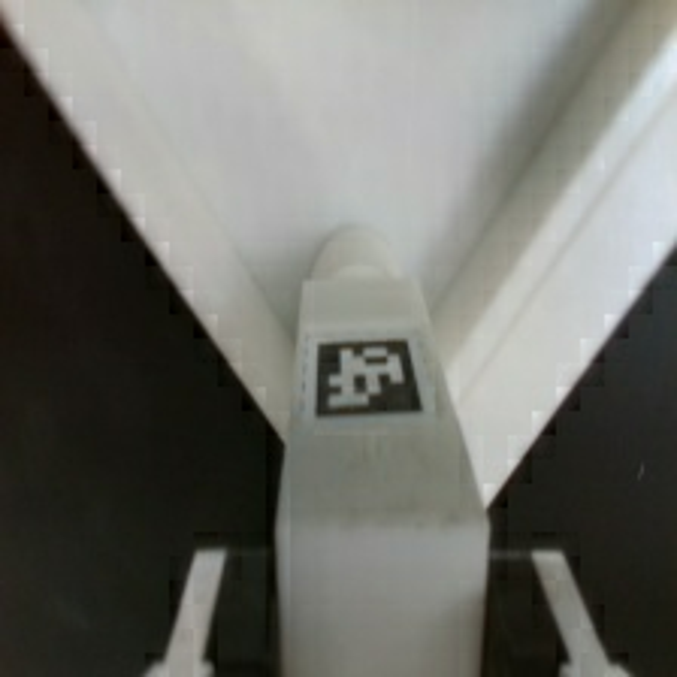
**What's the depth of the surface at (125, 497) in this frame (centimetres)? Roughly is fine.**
17 cm

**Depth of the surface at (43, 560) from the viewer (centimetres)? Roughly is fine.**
18 cm

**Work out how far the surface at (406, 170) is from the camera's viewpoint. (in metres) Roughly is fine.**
0.15 m

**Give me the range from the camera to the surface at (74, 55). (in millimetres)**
129 mm

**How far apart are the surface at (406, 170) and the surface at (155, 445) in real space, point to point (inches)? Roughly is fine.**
4 in

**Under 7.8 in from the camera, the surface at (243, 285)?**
yes

